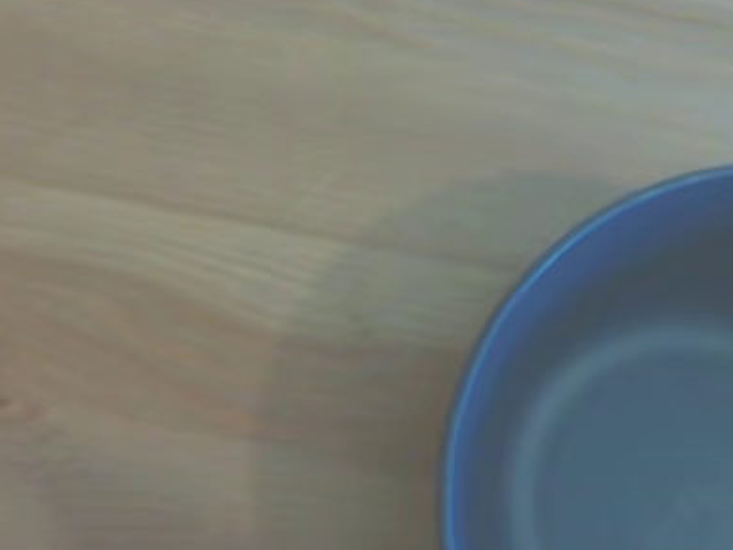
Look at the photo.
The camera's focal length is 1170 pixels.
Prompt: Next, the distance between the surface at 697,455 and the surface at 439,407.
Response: 0.055 m

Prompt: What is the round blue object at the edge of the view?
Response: a bowl

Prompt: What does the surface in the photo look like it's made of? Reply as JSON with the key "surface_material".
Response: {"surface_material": "wood"}

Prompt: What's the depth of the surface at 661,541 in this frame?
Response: 0.253 m

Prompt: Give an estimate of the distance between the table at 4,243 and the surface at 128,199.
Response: 0.028 m

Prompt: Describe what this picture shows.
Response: Part of a blue bowl sits in the lower right on a light wooden surface with visible grain, casting a soft shadow to its left.

